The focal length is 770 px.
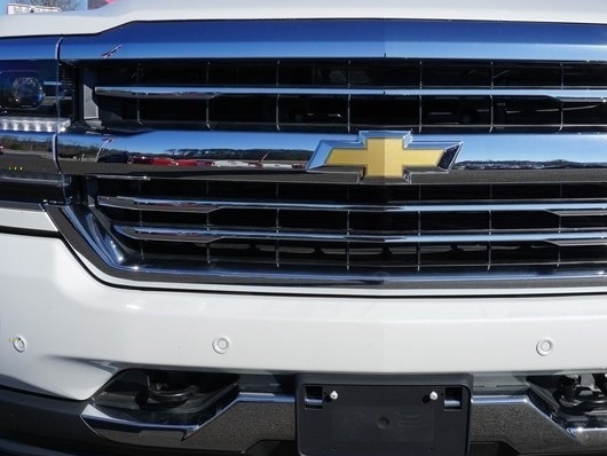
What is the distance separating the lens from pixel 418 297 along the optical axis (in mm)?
1933

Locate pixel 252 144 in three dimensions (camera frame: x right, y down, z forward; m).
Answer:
(-0.13, -0.21, 1.94)

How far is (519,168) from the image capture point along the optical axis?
1.88 meters

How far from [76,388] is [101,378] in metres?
0.08

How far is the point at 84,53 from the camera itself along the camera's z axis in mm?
2005

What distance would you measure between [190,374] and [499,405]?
77 centimetres

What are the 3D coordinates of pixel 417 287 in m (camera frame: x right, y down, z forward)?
(0.29, 0.15, 1.93)

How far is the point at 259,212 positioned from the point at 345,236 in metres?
0.24

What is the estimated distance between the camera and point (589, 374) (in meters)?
1.88

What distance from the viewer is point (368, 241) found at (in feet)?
6.41

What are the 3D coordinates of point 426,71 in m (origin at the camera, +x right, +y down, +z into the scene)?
(0.31, -0.40, 1.91)

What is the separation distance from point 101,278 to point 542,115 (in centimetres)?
122

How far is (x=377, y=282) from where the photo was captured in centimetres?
194

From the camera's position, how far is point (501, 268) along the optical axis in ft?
6.49

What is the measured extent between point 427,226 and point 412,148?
0.74 ft

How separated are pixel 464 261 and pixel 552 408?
0.43 metres

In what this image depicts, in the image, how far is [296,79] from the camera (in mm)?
1958

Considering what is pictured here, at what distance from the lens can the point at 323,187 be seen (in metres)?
1.96
